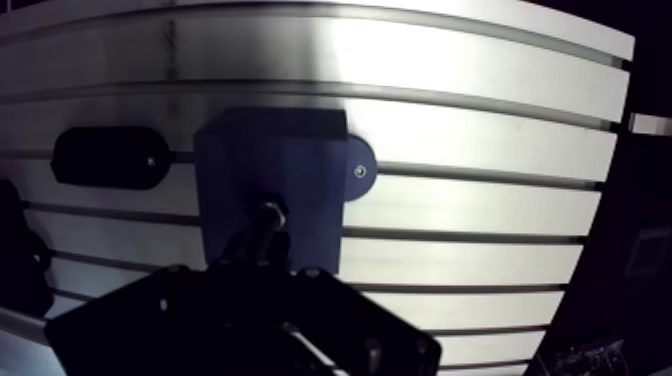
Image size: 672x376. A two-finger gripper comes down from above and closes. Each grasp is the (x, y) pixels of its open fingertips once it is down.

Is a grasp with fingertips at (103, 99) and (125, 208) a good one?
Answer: Yes

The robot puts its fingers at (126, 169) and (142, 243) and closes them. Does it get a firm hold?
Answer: No

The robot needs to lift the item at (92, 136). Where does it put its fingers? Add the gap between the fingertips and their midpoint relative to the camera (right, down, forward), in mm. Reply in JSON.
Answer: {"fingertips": [[105, 114], [115, 196]], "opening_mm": 64, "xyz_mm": [-164, -31, 248]}

